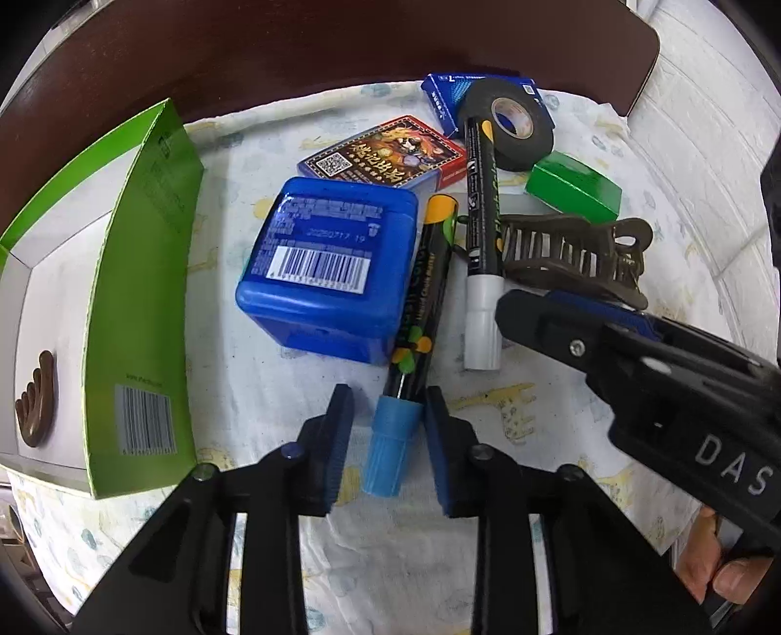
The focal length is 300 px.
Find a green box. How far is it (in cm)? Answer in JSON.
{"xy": [562, 181], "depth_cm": 13.7}
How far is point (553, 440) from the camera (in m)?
0.12
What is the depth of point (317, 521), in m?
0.10
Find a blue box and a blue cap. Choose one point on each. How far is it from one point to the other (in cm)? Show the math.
Blue box: pixel (323, 279), depth: about 8.3 cm
Blue cap: pixel (397, 417), depth: about 10.7 cm
Gap in the image plane: about 5.2 cm
Depth gap = 10.7 - 8.3 = 2.4 cm
Straight-line distance = sqrt(gap in the image plane^2 + depth gap^2) = sqrt(5.2^2 + 2.4^2) = 5.7 cm
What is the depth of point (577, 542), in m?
0.04
